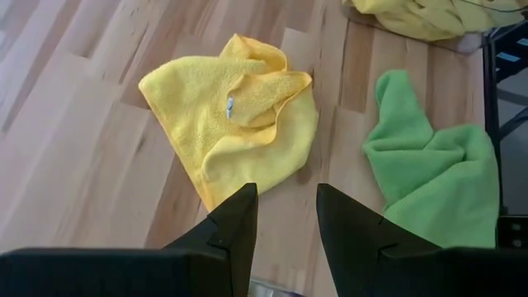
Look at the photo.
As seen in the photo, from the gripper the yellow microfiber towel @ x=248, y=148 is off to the left.
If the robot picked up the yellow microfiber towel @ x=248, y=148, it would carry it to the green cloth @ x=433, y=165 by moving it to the right in the frame.
